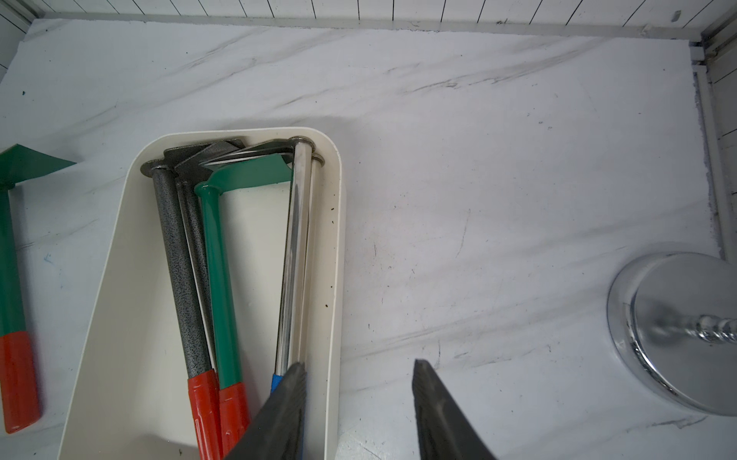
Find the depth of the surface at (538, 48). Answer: Approx. 38.9 cm
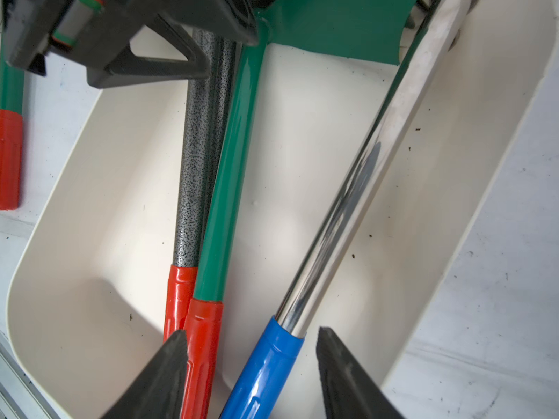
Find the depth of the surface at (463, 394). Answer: Approx. 20.3 cm
